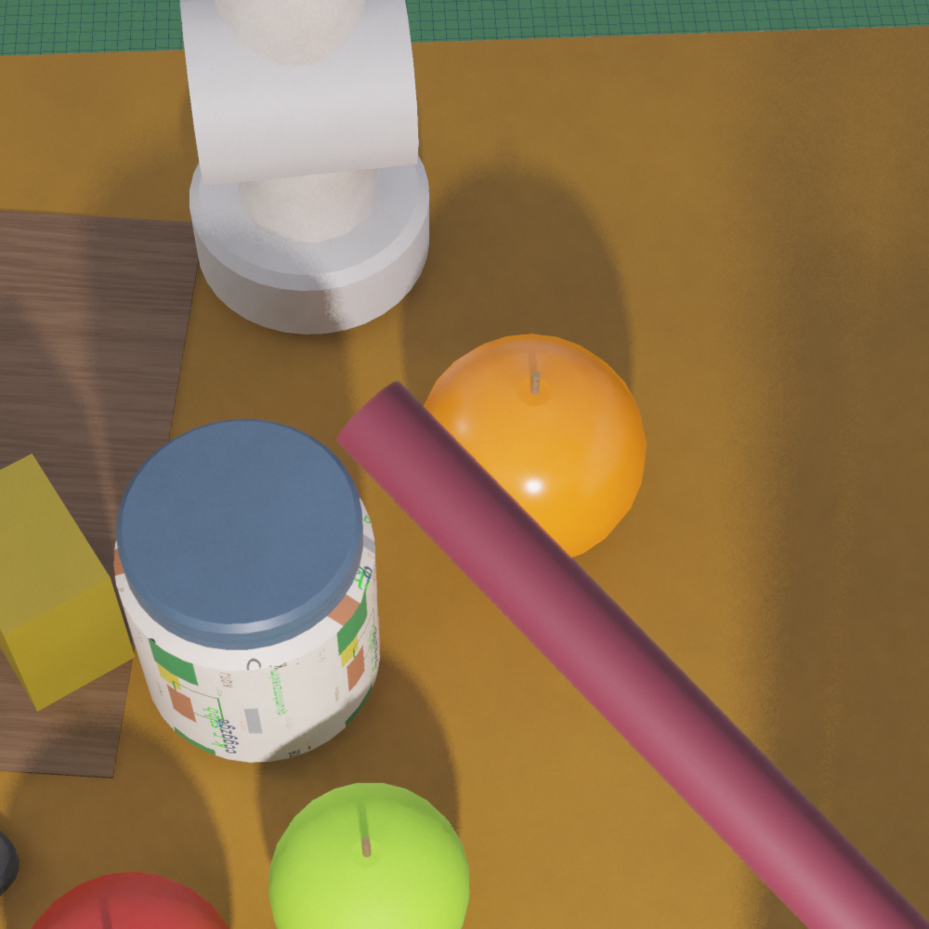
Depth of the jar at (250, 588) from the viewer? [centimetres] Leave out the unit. 54.1
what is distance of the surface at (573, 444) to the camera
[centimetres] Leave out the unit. 60.1
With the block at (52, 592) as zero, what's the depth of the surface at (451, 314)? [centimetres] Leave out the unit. 12.7
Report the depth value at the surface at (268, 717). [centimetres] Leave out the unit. 58.0
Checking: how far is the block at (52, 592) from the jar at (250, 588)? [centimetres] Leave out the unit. 7.7
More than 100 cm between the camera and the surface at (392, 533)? No.
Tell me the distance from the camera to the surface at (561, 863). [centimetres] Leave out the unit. 60.0
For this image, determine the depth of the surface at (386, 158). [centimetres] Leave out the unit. 63.6
